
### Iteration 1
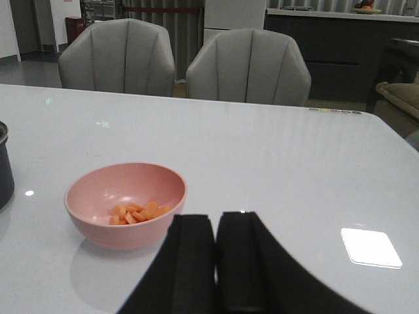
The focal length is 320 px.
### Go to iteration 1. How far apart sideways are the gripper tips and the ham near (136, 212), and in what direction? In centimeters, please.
9.2 centimetres to the left


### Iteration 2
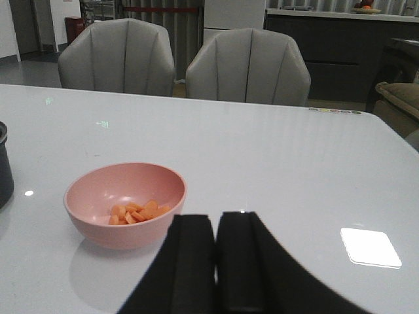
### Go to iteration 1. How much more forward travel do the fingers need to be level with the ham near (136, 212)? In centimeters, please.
about 24.6 centimetres

